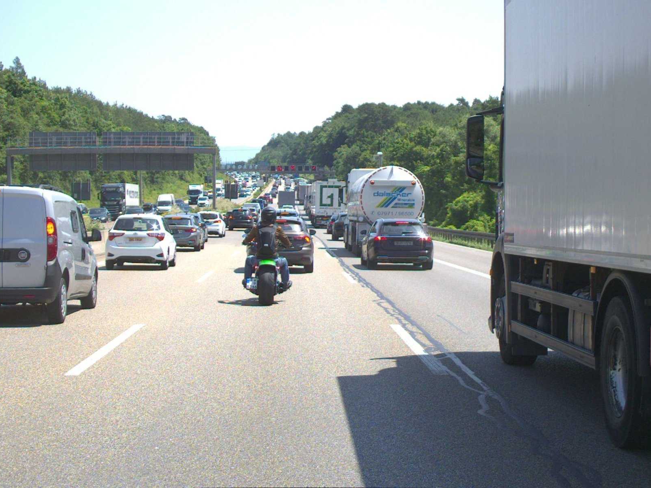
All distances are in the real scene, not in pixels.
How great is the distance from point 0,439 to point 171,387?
2.91m

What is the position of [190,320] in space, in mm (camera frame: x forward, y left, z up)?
(19540, 1896, -1063)

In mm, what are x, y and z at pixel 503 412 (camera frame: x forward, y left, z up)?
(10930, -1387, -1305)

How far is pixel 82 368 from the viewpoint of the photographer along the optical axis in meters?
13.6

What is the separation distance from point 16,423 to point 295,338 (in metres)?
7.10

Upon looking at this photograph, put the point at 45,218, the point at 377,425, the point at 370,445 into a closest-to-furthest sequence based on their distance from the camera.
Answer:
the point at 370,445, the point at 377,425, the point at 45,218

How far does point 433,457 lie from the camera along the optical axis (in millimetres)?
8798

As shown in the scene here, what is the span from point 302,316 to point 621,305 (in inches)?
435

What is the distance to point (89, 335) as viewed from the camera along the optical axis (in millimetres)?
17274

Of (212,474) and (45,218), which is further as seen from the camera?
(45,218)

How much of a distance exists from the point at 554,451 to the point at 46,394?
4.61 m

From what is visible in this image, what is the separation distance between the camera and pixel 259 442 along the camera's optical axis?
30.8 ft

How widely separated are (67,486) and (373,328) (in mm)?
11163

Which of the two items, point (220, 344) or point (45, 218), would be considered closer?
point (220, 344)

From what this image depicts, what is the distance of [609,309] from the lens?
32.1ft

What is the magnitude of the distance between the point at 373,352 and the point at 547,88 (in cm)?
454

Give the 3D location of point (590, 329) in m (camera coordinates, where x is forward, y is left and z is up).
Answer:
(10.50, -1.99, -0.64)

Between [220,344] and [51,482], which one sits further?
[220,344]

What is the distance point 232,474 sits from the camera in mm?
8127

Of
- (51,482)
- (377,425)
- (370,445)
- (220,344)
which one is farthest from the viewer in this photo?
(220,344)

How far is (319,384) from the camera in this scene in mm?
12741

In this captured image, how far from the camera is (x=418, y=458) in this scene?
28.8 feet

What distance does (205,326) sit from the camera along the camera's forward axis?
61.1 ft
